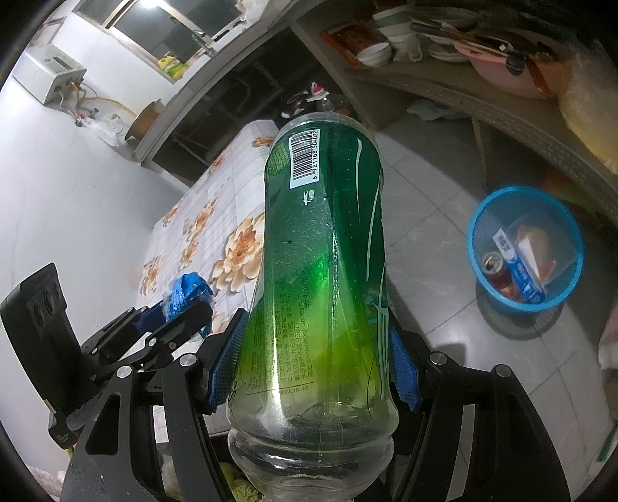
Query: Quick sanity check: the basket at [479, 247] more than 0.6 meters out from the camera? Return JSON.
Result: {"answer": false}
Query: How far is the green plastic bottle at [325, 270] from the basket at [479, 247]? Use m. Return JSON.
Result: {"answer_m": 0.463}
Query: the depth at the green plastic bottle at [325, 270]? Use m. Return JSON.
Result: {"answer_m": 0.090}
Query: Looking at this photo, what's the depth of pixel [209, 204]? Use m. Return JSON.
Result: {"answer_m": 0.478}
